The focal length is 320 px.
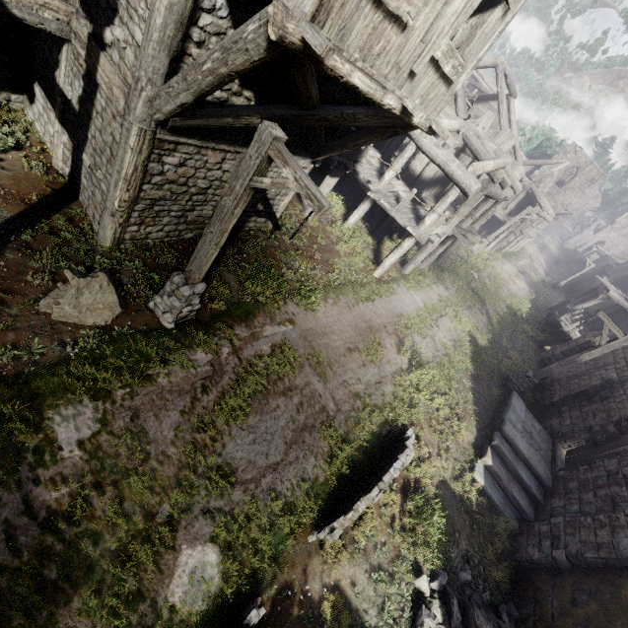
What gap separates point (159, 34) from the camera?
472cm

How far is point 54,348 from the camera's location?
586 cm

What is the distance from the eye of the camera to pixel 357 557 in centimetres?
670

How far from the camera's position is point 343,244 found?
12.6m

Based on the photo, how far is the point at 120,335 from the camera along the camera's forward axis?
648 centimetres

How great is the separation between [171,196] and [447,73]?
627cm

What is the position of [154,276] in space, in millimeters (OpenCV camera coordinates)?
(-3859, -903, 7618)

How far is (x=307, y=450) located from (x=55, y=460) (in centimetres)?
452

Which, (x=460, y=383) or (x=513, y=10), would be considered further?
(x=460, y=383)

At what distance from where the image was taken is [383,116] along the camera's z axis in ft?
22.0

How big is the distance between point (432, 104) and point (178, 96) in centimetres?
503

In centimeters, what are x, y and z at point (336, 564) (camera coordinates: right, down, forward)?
(45, 502, 632)

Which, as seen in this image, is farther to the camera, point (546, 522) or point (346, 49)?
point (546, 522)

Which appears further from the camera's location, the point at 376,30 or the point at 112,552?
the point at 112,552

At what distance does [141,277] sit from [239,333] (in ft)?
8.61

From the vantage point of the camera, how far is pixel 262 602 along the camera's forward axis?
5470 mm

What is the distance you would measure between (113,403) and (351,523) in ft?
17.9

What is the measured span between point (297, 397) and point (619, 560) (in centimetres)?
830

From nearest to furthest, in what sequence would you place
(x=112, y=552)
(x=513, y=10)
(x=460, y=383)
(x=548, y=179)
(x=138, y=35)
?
(x=112, y=552) < (x=138, y=35) < (x=513, y=10) < (x=460, y=383) < (x=548, y=179)

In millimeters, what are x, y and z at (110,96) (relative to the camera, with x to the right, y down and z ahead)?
(-3683, -3951, 5712)

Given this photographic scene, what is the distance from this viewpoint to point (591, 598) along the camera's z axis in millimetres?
7115

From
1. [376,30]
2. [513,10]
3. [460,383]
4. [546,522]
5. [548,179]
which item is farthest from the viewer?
[548,179]

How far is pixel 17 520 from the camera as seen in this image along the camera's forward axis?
4400 millimetres
